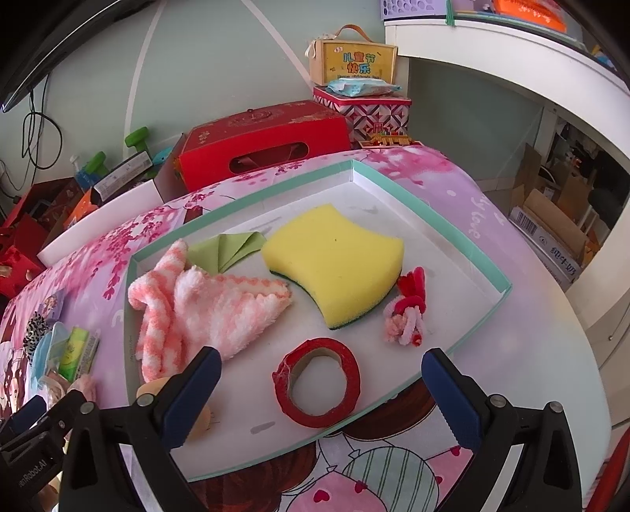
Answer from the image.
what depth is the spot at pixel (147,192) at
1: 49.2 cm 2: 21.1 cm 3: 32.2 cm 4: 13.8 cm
3
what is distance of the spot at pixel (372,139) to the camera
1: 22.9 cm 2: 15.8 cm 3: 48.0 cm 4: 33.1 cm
3
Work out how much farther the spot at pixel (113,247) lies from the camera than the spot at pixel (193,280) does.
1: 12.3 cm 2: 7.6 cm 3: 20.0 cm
1
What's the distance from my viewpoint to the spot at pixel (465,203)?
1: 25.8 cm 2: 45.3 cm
1
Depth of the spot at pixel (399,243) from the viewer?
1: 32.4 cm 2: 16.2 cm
2
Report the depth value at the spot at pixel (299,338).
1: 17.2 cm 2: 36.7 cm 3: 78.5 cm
1
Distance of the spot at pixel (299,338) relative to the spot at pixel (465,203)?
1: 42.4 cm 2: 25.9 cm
2
